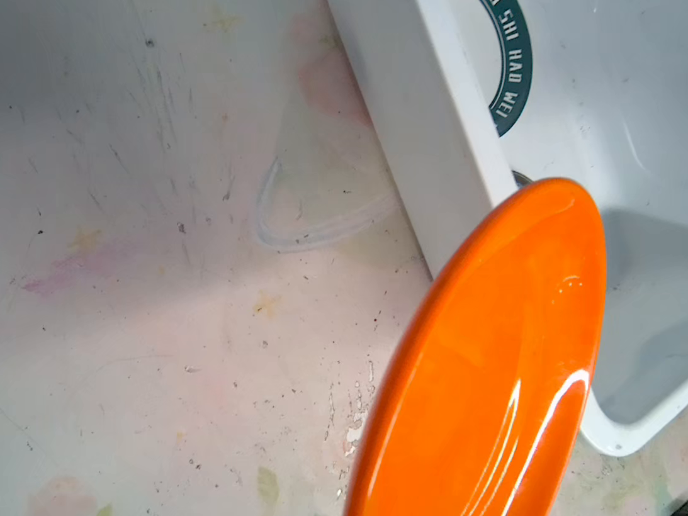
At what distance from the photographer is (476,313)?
0.120m

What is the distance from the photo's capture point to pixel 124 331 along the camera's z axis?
11.88 inches

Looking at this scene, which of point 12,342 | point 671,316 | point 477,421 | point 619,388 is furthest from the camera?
point 671,316

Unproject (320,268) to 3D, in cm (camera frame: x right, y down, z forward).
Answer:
(-2.0, 1.1, 36.0)

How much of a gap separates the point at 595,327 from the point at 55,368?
321mm

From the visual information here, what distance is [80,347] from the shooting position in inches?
11.46

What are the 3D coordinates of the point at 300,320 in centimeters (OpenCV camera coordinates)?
(-3.6, 5.0, 34.7)

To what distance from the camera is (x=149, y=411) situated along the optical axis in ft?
0.979

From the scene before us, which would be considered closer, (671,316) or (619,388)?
(619,388)

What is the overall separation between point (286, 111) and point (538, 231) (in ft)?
0.950

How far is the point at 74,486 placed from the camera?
27.6 cm

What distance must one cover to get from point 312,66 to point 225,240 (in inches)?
6.45

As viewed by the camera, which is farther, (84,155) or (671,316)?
(671,316)

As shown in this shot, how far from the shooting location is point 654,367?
316 mm

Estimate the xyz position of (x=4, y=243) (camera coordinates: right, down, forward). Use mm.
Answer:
(-229, -9, 287)

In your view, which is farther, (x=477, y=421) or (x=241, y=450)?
(x=241, y=450)

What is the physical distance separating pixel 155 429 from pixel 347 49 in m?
0.327

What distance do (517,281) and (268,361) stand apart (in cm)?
24.5

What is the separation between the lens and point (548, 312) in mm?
145

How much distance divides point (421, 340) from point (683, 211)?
0.487m

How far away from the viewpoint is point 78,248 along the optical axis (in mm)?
301

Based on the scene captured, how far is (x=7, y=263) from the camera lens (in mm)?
285

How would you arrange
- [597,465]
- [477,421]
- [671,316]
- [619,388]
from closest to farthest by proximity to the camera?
[477,421] < [619,388] < [671,316] < [597,465]
